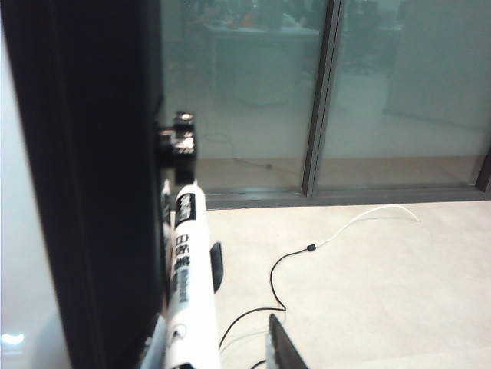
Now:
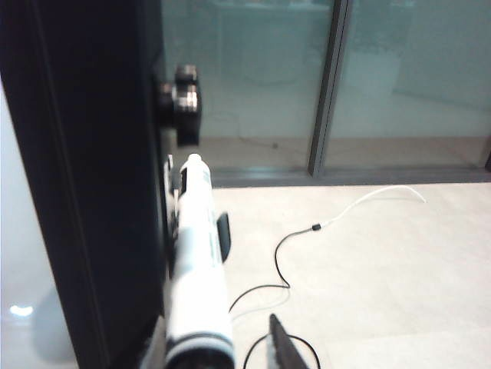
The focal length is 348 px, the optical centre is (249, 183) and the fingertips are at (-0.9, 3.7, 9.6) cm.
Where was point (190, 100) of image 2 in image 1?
[187, 144]
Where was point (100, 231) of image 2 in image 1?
[106, 258]
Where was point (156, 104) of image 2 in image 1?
[157, 147]
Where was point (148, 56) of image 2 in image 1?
[151, 108]
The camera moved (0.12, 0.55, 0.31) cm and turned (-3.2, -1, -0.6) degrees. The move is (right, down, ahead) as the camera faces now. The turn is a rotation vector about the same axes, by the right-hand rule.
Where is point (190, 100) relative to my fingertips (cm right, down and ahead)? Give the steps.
In image 1: (187, 144)
Lens distortion: small
Without the rotation = (187, 144) rotated by (3.2, 1, 0.6) degrees = (193, 124)
Shift in y = 124 - 100 = 24 px
Pixels from centre = 124 - 183 = -59 px
Depth = (focal length × move down - pixels from centre × move ahead) / shift = (348 × 0.55 - (-59) × 0.31) / 24 = (191.4 - (-18.29)) / 24 = 209.69 / 24 = 8.7 cm
Right of the camera = (x - centre x) × depth / focal length = (190 - 249) × 8.7 / 348 = -1.5 cm
Down from the camera = (y - centre y) × depth / focal length = (100 - 183) × 8.7 / 348 = -2.1 cm
Offset = (right, down, depth) - fingertips = (-1.5, -2.1, 8.7) - (-0.9, 3.7, 9.6) = (-0.6, -5.8, -0.9) cm
Between the fingers? no
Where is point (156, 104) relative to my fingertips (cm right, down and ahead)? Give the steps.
In image 1: (157, 147)
Lens distortion: small
Without the rotation = (157, 147) rotated by (3.2, 1, 0.6) degrees = (163, 126)
Shift in y = 126 - 104 = 22 px
Pixels from centre = 126 - 183 = -57 px
Depth = (focal length × move down - pixels from centre × move ahead) / shift = (348 × 0.55 - (-57) × 0.31) / 22 = (191.4 - (-17.67)) / 22 = 209.07 / 22 = 9.5 cm
Right of the camera = (x - centre x) × depth / focal length = (156 - 249) × 9.5 / 348 = -2.5 cm
Down from the camera = (y - centre y) × depth / focal length = (104 - 183) × 9.5 / 348 = -2.2 cm
Offset = (right, down, depth) - fingertips = (-2.5, -2.2, 9.5) - (-0.9, 3.7, 9.6) = (-1.6, -5.9, -0.1) cm
Between the fingers? no
